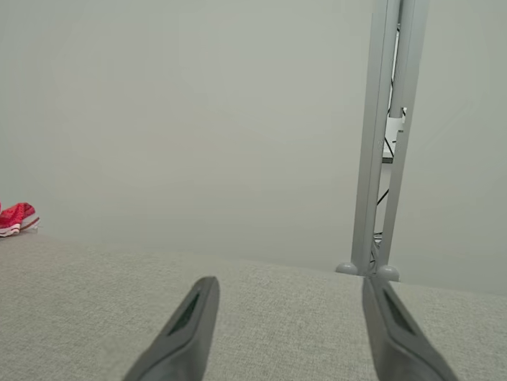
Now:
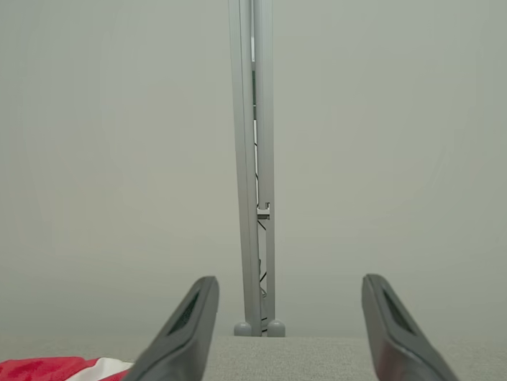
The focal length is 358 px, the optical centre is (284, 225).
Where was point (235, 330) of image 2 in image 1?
[337, 269]
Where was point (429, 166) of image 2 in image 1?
out of view
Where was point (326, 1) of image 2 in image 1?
out of view
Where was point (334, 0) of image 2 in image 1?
out of view
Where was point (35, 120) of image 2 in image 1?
[128, 0]
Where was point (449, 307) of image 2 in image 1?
out of view
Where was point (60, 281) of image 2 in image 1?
[151, 194]
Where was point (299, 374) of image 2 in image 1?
[473, 347]
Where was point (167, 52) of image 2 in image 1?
out of view
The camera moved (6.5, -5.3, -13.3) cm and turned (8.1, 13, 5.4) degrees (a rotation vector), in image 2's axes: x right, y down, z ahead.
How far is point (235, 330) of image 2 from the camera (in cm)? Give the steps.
Match in image 1: (337, 269)
Lens distortion: small
Without the rotation = (337, 269) rotated by (-8.1, -13, -5.4) degrees = (262, 320)
Disparity in x = 262 - 235 = 27 px
Pixels from centre = 262 - 284 = -22 px
Depth = (focal length × move right - pixels from centre × move ahead) / disparity = (358 × 6.5 - (-22) × (-13.3)) / 27 = (2327 - 292.6) / 27 = 2034.4 / 27 = 75.3 cm
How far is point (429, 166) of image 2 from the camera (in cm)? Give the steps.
Match in image 1: out of view, so can't triangulate
Estimated depth ≈ 64.8 cm
